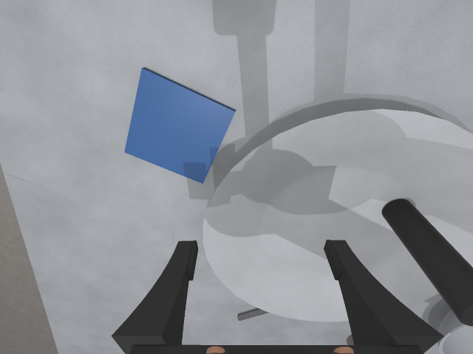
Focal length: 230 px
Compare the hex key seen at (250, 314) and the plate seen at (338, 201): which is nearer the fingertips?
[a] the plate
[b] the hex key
a
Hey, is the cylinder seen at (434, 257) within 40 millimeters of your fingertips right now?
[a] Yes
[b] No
b
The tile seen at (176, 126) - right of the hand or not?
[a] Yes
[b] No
b
